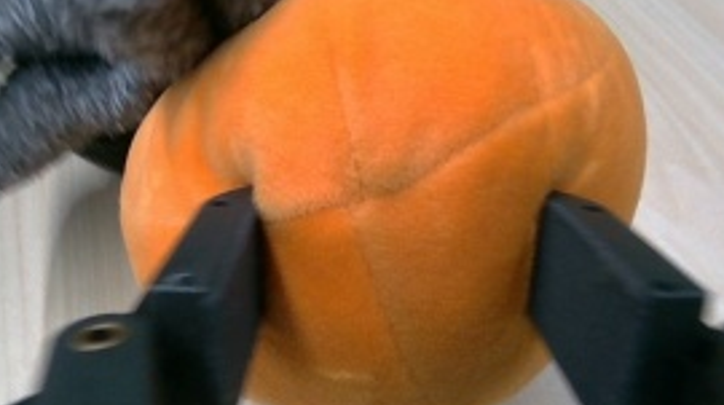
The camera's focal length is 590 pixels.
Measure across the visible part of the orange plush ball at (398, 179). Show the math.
Actual size ≈ 6.6 cm
Opposite edges: (252, 26), (524, 311)
Size in pixels = sqrt((524 - 252)^2 + (311 - 26)^2) = 394 px
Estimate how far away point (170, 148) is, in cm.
10.8
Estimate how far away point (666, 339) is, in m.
0.068
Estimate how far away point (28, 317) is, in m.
0.189
